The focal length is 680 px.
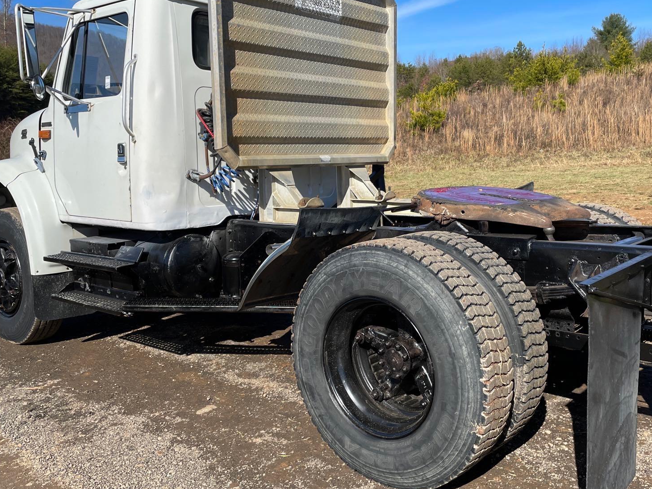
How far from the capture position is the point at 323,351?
344 centimetres

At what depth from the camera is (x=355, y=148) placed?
5400 mm

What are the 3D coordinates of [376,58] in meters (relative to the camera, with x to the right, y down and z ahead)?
(0.41, -1.50, 5.42)

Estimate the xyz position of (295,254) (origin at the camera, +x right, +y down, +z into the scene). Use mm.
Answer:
(-181, 59, 4139)

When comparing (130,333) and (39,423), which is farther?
(130,333)

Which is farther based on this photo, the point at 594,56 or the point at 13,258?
the point at 594,56

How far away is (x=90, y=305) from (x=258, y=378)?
132cm

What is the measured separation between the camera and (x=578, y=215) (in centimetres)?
405

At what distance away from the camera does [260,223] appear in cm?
458

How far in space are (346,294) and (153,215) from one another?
6.39 feet

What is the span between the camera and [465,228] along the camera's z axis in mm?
4095

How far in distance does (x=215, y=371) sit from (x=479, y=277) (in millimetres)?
2573

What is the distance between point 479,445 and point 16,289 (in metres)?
4.42

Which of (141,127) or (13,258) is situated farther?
(13,258)

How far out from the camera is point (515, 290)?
306cm

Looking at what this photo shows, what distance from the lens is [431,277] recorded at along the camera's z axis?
297 cm

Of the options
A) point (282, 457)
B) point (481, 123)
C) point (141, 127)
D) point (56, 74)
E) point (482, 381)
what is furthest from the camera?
point (481, 123)

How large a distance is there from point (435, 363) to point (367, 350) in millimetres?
651

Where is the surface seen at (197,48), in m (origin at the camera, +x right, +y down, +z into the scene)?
(-0.91, -1.39, 4.82)

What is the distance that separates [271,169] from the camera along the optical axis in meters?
4.74

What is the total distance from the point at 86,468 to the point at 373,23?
3.76 m

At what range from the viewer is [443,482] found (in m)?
2.96

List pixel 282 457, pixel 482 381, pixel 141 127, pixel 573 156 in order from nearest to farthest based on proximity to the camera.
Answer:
pixel 482 381 < pixel 282 457 < pixel 141 127 < pixel 573 156
